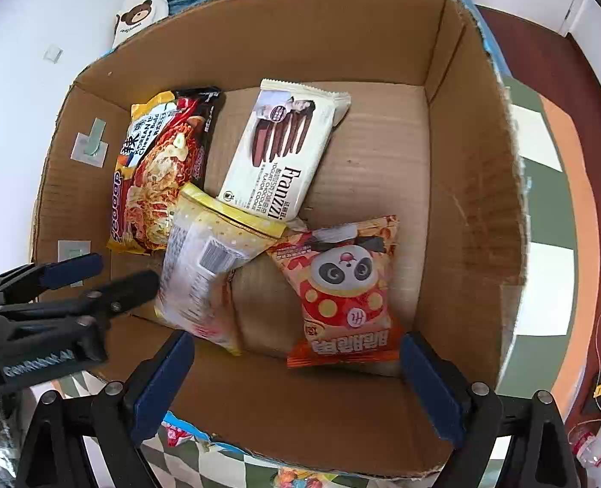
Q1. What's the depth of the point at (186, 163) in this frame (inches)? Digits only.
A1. 8.2

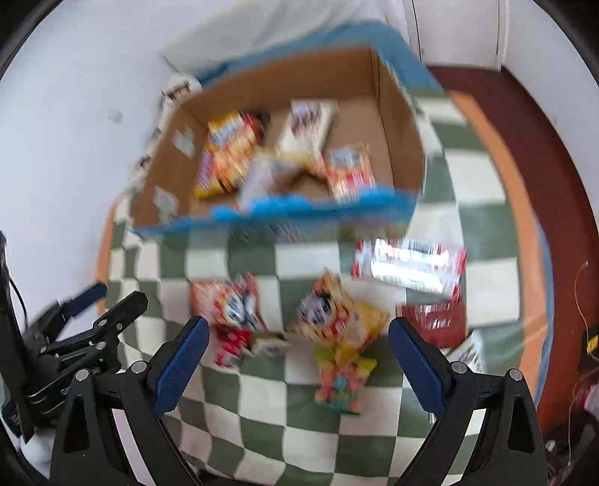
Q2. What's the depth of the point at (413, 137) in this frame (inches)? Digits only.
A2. 7.0

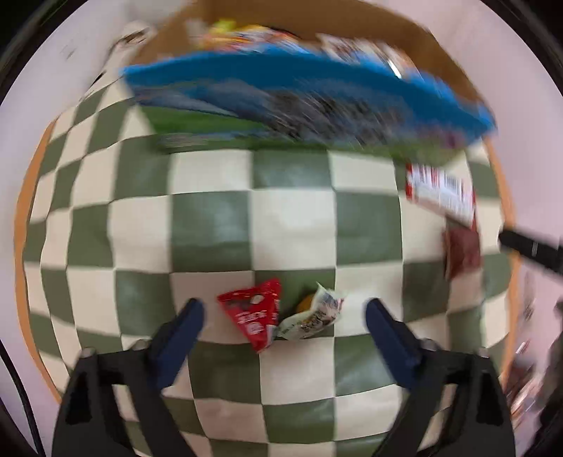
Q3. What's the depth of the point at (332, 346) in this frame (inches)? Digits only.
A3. 7.6

